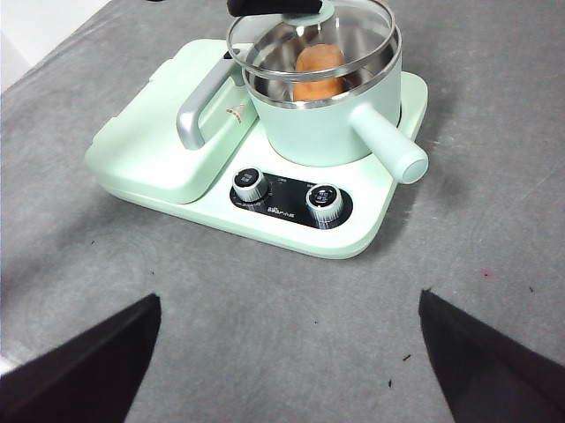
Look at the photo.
Q: lateral offset of the orange-brown potato at pixel x=320, y=56 from the end effector's fingertips.
(A) right: 0.03 m (B) left: 0.03 m
Answer:
(A)
Going 0.1 m along the direction the fingers point: short of the orange-brown potato at pixel x=320, y=56 still?
(A) Yes (B) No
Answer:
(A)
With respect to the gripper, is the lid at pixel x=266, y=43 located on the left or on the right?
(A) right (B) left
Answer:
(B)
